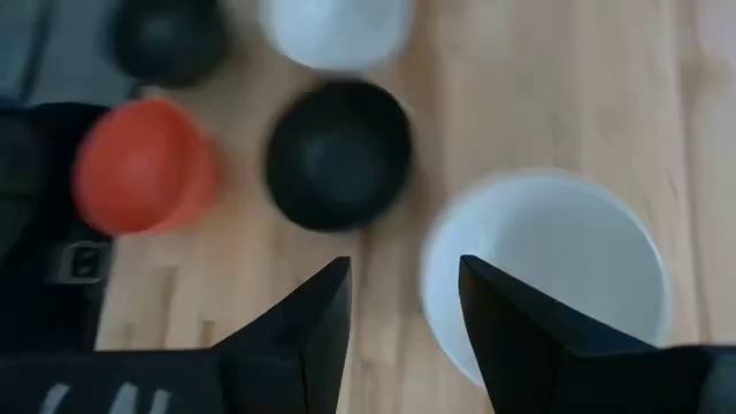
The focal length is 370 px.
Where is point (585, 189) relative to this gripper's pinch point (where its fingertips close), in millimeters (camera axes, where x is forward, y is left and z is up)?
(187, -158, 33)

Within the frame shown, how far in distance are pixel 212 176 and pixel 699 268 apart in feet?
1.58

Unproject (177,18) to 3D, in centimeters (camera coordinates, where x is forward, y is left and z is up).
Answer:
(45.5, 24.5, 23.3)

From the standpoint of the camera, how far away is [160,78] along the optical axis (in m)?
0.41

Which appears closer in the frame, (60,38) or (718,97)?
(718,97)

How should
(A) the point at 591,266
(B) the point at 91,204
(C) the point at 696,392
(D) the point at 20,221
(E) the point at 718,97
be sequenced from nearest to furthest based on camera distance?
(C) the point at 696,392 < (A) the point at 591,266 < (E) the point at 718,97 < (B) the point at 91,204 < (D) the point at 20,221

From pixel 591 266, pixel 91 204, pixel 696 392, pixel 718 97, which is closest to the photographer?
pixel 696 392

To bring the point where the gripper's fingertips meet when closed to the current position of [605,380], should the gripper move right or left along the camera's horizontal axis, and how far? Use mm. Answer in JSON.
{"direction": "right", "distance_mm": 20}

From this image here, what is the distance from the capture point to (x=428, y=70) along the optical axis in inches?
16.43

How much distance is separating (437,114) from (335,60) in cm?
13.2

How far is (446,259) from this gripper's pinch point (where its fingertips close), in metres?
0.24

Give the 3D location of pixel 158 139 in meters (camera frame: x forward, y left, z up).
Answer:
(0.431, 0.254, 0.079)

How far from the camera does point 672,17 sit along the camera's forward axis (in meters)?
0.37

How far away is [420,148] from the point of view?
15.82 inches

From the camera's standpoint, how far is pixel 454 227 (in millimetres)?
347

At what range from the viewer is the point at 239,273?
0.42 m

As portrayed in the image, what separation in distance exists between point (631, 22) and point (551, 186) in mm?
221

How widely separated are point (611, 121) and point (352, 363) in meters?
0.35

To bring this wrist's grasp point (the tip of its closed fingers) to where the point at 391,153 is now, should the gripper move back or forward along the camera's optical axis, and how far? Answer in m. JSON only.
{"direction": "forward", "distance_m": 0.253}

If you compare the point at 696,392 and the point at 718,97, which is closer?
the point at 696,392

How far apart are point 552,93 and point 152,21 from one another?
47.4 centimetres

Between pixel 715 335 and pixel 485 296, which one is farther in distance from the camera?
pixel 715 335

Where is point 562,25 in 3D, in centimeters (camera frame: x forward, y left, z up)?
(39.5, -20.1, 19.5)

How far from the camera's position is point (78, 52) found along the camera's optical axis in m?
1.68

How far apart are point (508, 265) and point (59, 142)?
2.945 ft

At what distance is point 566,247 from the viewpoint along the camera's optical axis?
0.33 metres

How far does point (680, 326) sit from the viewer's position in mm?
321
